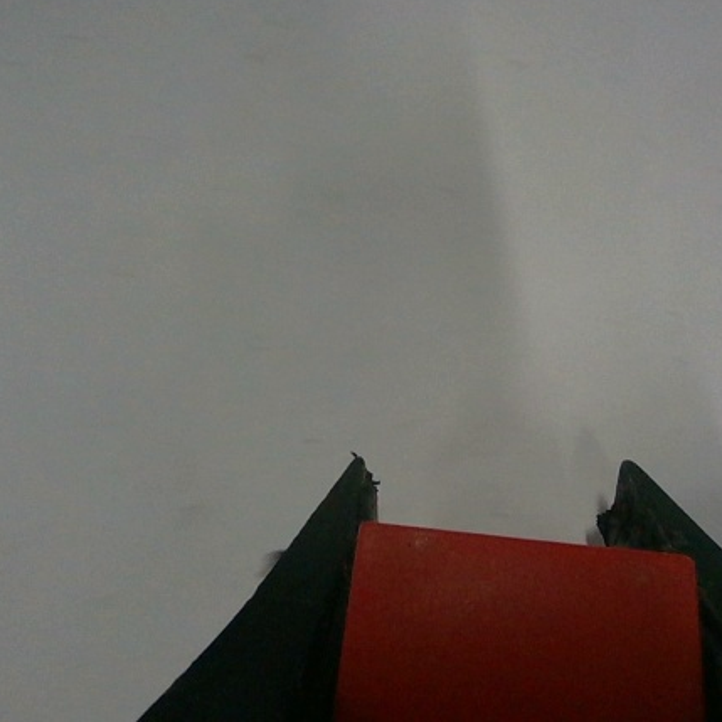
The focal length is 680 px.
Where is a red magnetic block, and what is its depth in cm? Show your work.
Pixel: (478, 628)
Endpoints: (347, 621), (697, 621)
Apparent span = 697 - 347 = 350 px
Physical span ≈ 3.6 cm
Depth = focal length × physical span / apparent span = 680 × 3.6 / 350 = 7.0 cm
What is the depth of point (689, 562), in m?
0.07
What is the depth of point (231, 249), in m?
0.14
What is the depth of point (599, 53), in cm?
16.5
